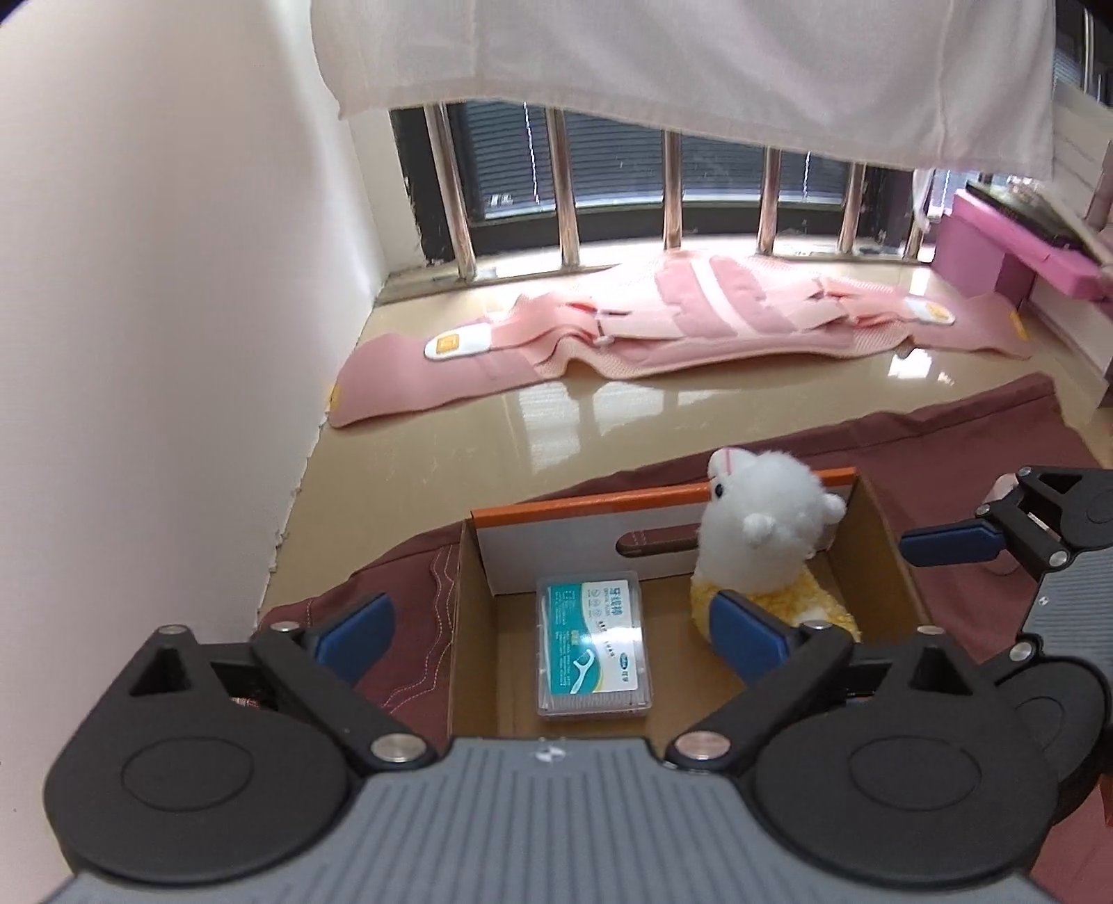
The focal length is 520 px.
What distance is there between the cardboard box at pixel (474, 612) and the floss-pick case at pixel (595, 651)?
1: 65 millimetres 2: 112 millimetres 3: 191 millimetres 4: 328 millimetres
Answer: 1
To pick up the floss-pick case, how wide is it across?
1: 29 millimetres 2: 55 millimetres
Answer: 2
